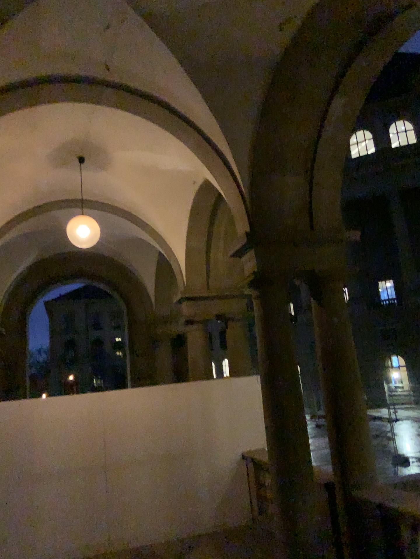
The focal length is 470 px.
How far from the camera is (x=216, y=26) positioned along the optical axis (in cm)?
382

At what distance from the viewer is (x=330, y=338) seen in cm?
477

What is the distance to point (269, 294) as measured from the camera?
181 inches

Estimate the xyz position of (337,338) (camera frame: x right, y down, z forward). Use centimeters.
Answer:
(130, 66, 474)

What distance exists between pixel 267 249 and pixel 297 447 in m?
1.91

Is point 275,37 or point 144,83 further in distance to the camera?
point 144,83

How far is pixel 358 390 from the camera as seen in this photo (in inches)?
182

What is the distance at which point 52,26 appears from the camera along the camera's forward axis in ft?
12.5

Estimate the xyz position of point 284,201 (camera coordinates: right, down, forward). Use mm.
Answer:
(785, -758, 4855)

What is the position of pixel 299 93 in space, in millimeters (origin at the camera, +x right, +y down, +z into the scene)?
(849, -1685, 4363)

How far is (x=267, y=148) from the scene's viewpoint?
466cm

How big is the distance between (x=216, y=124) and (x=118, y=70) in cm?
106

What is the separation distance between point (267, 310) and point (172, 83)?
7.69 ft

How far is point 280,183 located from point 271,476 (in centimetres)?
287

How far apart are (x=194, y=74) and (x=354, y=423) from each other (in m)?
3.63

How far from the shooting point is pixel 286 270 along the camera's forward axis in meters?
4.72

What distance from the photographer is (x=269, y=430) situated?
171 inches

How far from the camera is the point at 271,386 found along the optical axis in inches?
174

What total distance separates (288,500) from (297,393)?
96cm
